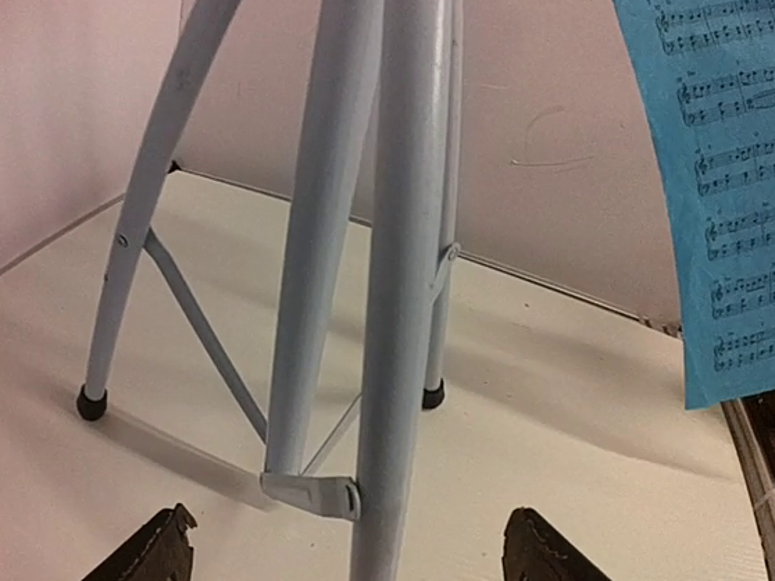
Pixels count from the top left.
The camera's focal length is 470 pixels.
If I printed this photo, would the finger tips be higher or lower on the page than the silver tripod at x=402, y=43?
In the photo, the finger tips appear lower than the silver tripod at x=402, y=43.

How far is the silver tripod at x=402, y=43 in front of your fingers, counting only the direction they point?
The silver tripod at x=402, y=43 is 1.2 inches ahead.

